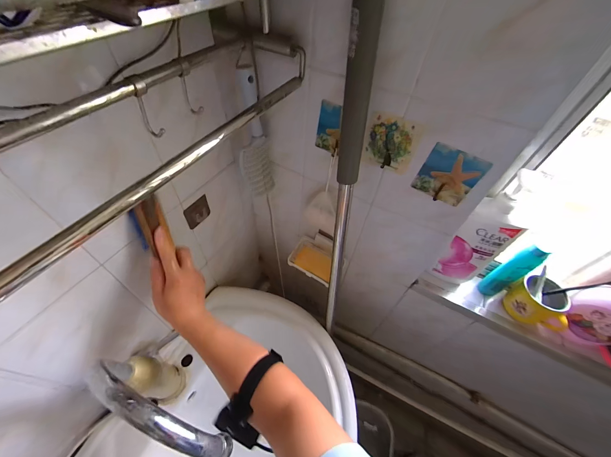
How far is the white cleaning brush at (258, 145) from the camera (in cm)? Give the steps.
Edges: (238, 66), (261, 195)
True size across the line of sight ≈ 24.5 cm
Size in pixels = √((261 − 238)² + (195 − 66)²) = 131 px
Focal length ≈ 260 px
Depth = focal length × true size ÷ size in pixels = 260 × 24.5 ÷ 131 = 48.6 cm
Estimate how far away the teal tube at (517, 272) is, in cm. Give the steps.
Edges: (479, 292), (542, 250)
True size across the line of sight ≈ 15.6 cm
Size in pixels = √((542 − 479)² + (292 − 250)²) = 76 px
Depth = focal length × true size ÷ size in pixels = 260 × 15.6 ÷ 76 = 53.4 cm
